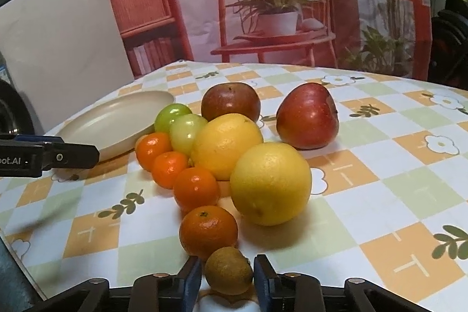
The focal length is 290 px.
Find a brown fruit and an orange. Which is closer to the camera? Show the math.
Brown fruit: pixel (230, 97), depth ≈ 28.8 cm
Orange: pixel (208, 229), depth ≈ 17.7 cm
Depths: 17.7 < 28.8
Closer: orange
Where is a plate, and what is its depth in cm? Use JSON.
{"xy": [113, 125], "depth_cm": 41.9}
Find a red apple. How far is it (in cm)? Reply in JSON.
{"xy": [306, 116], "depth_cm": 23.9}
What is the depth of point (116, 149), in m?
0.315
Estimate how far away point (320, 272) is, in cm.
16.9
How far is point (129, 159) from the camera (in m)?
0.331
